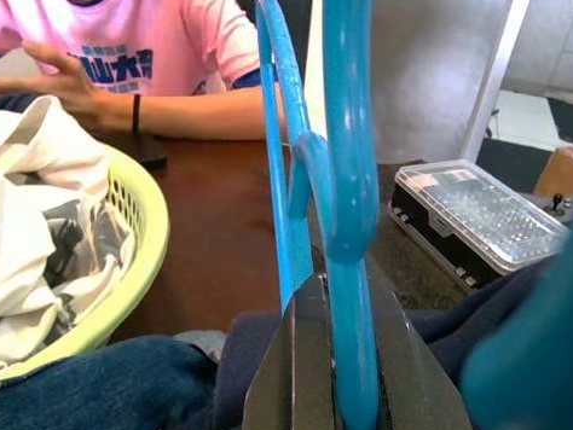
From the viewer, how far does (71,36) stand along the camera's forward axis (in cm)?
74.5

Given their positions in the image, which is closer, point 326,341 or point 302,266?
point 326,341

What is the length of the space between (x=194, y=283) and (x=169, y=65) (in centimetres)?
48.3

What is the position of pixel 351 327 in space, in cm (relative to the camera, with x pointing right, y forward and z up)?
(0.9, 7.0, -1.6)

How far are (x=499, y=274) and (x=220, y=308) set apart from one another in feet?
0.633

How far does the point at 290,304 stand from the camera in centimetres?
8.8

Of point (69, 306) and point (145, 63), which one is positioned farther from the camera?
point (145, 63)

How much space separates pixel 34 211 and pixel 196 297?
0.414 ft

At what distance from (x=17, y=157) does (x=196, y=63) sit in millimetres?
477

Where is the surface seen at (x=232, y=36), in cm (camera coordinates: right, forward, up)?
(-7.2, 66.8, 24.0)

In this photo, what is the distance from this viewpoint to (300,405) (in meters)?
0.065

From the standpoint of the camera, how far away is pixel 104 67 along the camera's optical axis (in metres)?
0.763

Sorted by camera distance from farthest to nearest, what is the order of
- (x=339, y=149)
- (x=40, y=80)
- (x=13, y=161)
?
(x=40, y=80) > (x=13, y=161) > (x=339, y=149)

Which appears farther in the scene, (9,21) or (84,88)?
(9,21)

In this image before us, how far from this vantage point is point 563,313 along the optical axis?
59mm

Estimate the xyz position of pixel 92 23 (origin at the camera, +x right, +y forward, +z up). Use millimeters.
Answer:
(-284, 728, 280)

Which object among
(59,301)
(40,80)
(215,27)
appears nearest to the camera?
(59,301)

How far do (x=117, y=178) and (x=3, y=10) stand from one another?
590mm

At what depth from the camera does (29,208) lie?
0.272m

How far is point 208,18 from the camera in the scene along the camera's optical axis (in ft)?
2.222

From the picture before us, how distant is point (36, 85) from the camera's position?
1.836 feet

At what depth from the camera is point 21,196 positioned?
27.8 centimetres
